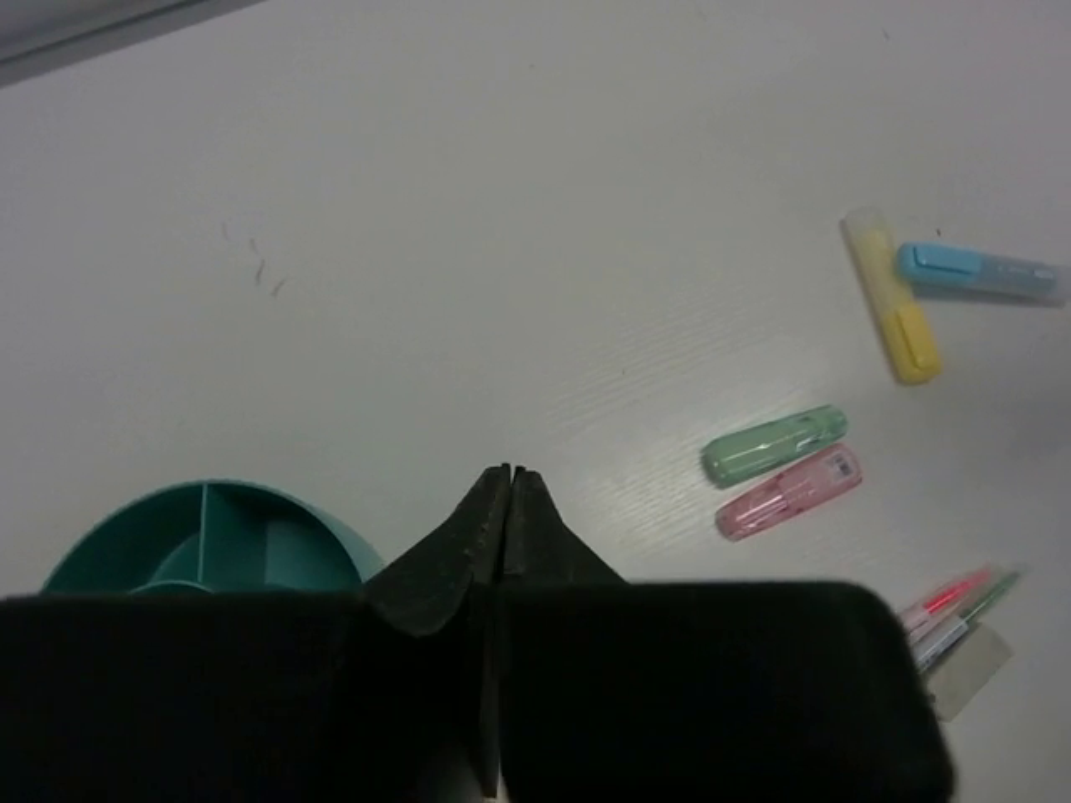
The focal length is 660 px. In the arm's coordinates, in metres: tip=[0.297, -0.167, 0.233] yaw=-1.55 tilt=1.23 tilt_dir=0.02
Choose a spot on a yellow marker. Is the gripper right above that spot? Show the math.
Yellow marker: pixel (901, 318)
Going straight down, the gripper lands at: (529, 579)
Error right in the picture ≈ 0.224 m
Error up in the picture ≈ 0.148 m
Picture right, in the arm's axes = (cos(yaw), sin(yaw)) = (cos(-1.55), sin(-1.55)) = (0.021, -1.000)
Picture up, in the arm's axes = (-sin(yaw), cos(yaw)) = (1.000, 0.021)
Move = error right × picture right + error up × picture up = 0.224 × (0.021, -1.000) + 0.148 × (1.000, 0.021) = (0.153, -0.221) m
New position = tip + move = (0.297, -0.167) + (0.153, -0.221) = (0.450, -0.388) m
Distance to move = √(0.153² + (-0.221)²) = 0.269 m
Lined up (within 0.02 m)? 0.269 ≥ 0.02, so no
